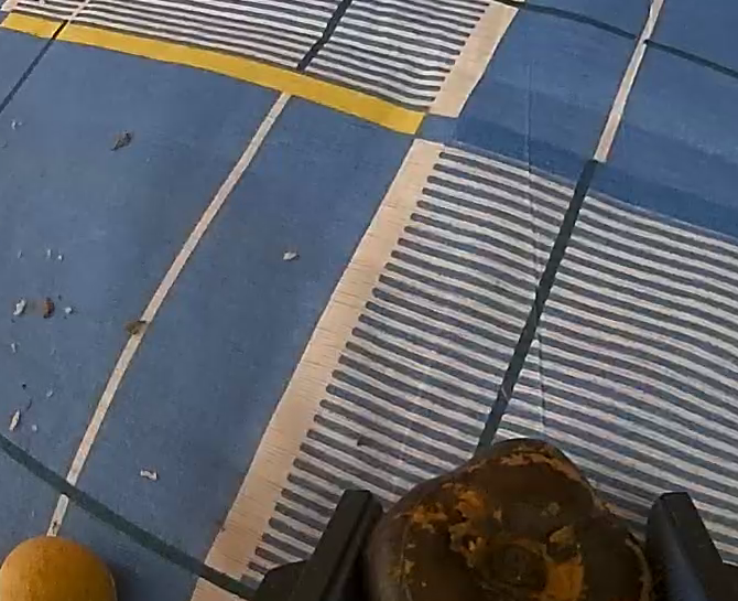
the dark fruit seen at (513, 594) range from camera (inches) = 3.5
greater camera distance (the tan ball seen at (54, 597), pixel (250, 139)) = pixel (250, 139)
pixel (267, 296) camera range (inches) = 5.6
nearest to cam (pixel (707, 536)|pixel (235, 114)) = pixel (707, 536)
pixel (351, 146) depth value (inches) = 6.1
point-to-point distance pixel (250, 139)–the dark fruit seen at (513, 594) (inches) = 4.6
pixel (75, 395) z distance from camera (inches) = 5.5
